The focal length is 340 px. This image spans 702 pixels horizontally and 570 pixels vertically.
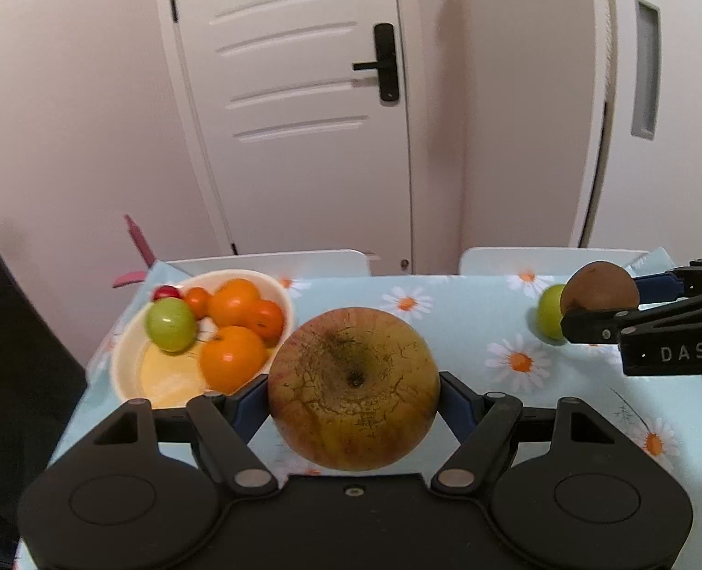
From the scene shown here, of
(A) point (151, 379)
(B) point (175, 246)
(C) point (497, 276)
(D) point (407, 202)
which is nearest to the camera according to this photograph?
(A) point (151, 379)

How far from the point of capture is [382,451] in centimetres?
11.4

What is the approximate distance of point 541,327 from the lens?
0.30 meters

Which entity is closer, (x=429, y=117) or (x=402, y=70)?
(x=402, y=70)

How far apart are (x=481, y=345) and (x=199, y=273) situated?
34.8cm

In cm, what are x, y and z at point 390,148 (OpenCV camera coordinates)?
(13.6, -48.5, 115.0)

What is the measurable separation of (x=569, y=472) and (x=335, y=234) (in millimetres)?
1369

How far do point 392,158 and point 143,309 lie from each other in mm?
1029

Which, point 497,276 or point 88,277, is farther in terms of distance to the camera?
point 88,277

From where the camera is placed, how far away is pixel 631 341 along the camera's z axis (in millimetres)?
105

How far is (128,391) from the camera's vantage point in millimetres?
272

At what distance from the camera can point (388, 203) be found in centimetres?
128.8

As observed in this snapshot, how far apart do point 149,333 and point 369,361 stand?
0.28 metres

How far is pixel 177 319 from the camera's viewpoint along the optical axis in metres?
0.32

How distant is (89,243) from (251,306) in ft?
2.42

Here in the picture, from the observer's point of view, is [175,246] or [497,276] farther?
[175,246]

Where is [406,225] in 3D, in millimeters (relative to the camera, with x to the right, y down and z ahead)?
(217, -238, 1338)

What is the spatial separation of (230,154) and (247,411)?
4.250ft

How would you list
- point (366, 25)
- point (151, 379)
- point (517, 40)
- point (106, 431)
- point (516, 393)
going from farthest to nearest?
point (366, 25), point (517, 40), point (151, 379), point (516, 393), point (106, 431)

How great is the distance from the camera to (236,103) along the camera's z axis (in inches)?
42.57

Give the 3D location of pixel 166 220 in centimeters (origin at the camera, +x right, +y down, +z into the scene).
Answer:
(-65.1, -23.2, 107.8)

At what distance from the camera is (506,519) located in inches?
1.75

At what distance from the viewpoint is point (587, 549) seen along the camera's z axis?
3.2cm
